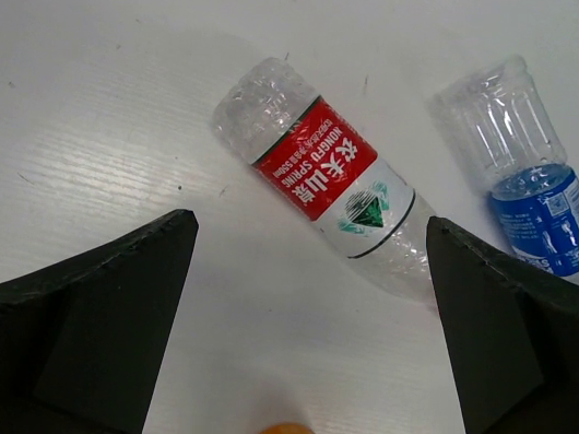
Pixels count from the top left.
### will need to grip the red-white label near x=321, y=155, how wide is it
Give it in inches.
Approx. 2.2 in.

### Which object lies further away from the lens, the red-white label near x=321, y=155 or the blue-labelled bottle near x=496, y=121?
The blue-labelled bottle.

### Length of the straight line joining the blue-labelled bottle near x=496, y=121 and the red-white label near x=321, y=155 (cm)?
Approx. 15.3 cm.

